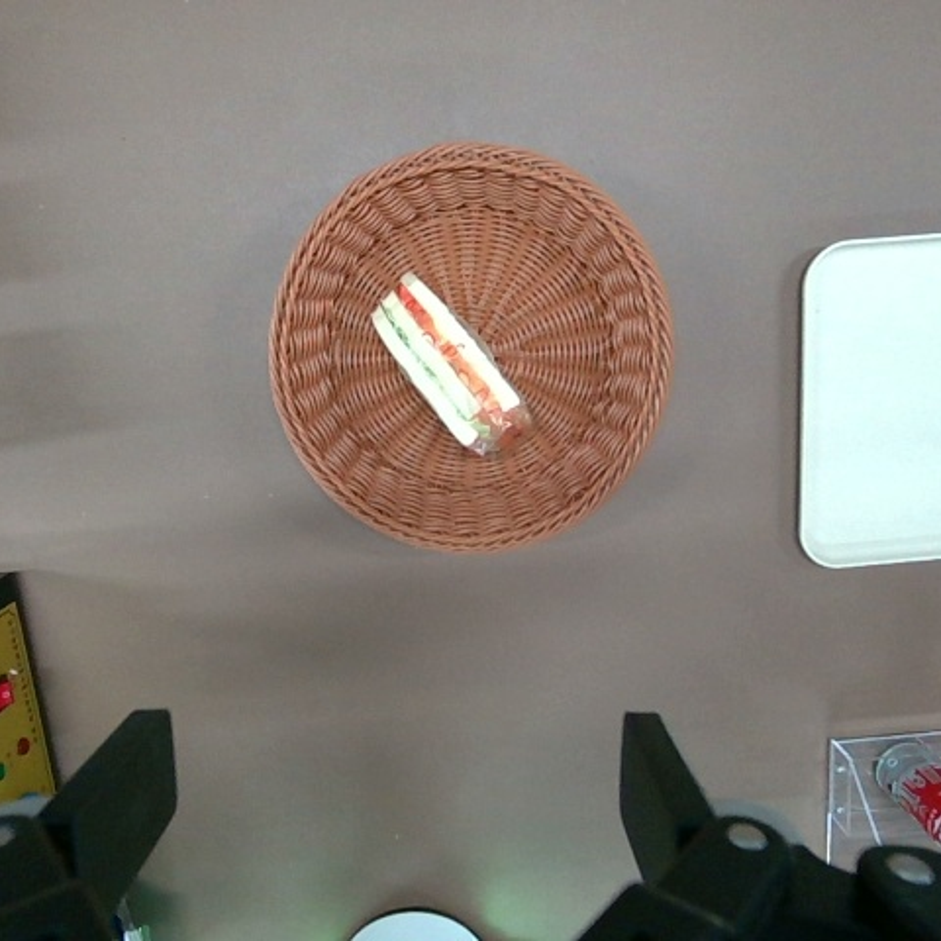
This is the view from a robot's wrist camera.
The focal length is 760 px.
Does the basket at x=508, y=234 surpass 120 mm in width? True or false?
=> True.
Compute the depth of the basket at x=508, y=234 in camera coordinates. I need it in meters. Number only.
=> 0.576
